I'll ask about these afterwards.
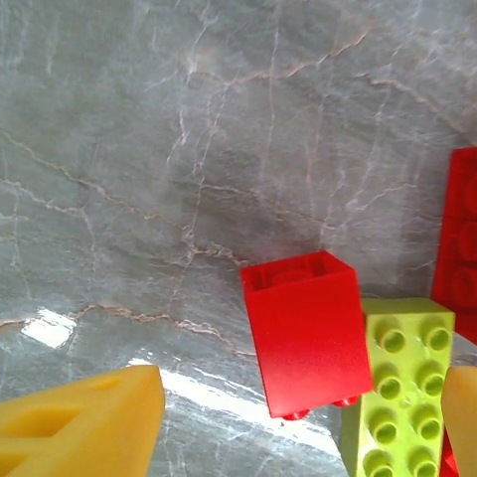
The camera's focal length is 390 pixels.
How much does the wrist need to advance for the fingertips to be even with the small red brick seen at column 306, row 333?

Roughly 0.7 inches

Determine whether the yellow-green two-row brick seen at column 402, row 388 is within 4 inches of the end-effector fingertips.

Yes

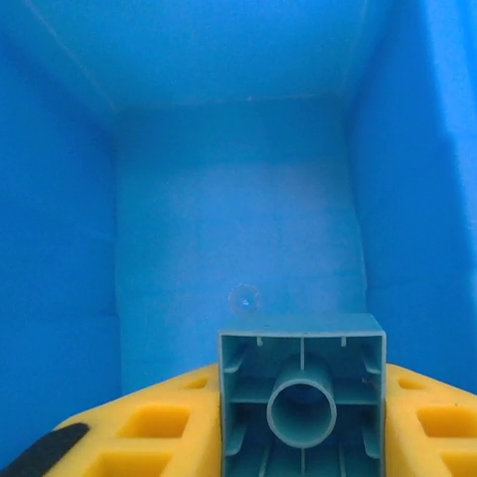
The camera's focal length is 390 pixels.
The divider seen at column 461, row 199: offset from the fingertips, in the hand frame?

1.7 inches to the right, 1.4 inches up and 1.2 inches forward

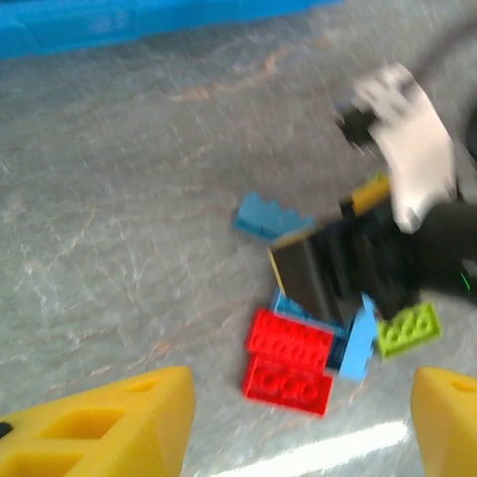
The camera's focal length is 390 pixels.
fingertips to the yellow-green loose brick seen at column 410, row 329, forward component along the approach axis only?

Roughly 8.2 inches

